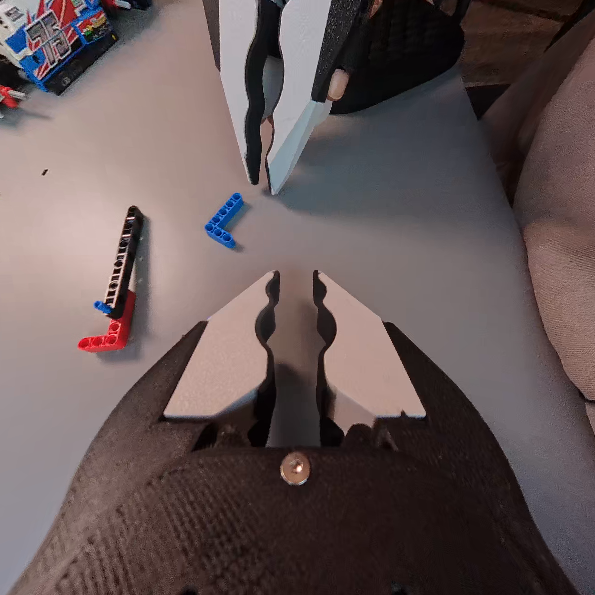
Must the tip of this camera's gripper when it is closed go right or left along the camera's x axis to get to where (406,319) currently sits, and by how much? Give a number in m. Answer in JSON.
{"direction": "right", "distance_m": 0.071}

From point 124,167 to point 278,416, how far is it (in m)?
0.229

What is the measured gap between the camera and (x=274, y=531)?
1.66 inches

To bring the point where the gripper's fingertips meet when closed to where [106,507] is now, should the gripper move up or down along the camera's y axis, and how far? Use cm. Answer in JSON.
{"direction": "down", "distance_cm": 5.5}

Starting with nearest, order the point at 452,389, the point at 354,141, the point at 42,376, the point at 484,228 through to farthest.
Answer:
the point at 452,389, the point at 42,376, the point at 484,228, the point at 354,141

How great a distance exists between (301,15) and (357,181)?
102 millimetres

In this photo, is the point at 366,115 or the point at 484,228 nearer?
the point at 484,228

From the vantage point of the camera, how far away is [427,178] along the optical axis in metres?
0.202

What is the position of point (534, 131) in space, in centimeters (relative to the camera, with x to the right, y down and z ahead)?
(17.7, -12.4, 18.6)

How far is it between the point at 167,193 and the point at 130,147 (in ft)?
0.209

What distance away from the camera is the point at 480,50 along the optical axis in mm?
1352

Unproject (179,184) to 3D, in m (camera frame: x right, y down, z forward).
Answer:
(-0.094, -0.090, 0.200)

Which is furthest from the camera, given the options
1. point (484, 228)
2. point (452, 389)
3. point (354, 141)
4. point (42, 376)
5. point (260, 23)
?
point (354, 141)

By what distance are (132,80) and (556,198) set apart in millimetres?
362

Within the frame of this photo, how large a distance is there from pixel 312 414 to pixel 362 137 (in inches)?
8.86

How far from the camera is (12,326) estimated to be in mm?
161

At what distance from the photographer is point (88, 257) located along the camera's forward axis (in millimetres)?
178

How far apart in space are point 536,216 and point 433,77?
181 mm

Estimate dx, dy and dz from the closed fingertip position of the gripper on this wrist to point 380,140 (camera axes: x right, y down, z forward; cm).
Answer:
(7.2, -12.2, 6.4)

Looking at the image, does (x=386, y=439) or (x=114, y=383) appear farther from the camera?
(x=114, y=383)

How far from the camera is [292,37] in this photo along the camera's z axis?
12.5 cm

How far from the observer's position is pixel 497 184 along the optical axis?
0.654 ft

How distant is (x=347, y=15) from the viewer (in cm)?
11.2

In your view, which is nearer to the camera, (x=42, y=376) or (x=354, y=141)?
(x=42, y=376)

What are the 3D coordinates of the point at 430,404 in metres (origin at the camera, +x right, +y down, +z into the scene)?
(0.035, 0.029, 0.066)

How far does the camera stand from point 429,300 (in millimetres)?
167

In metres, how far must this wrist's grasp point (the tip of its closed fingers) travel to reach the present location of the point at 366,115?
0.180
